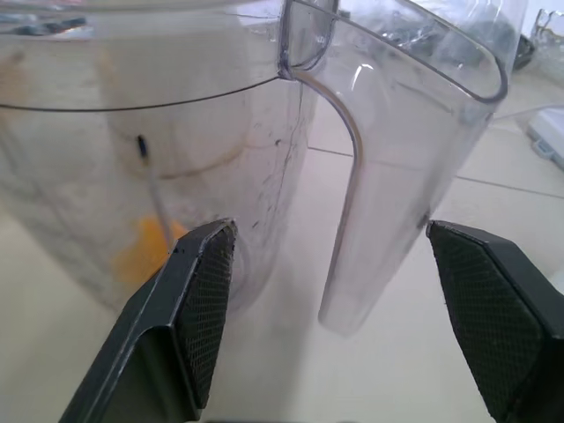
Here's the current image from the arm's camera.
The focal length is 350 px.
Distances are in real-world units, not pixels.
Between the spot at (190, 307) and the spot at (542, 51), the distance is 60.6 cm.
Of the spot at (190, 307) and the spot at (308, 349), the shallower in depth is the spot at (190, 307).
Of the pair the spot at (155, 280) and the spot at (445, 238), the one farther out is the spot at (445, 238).
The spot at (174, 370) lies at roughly 6.1 cm from the camera.
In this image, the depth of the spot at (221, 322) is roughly 8.6 cm.
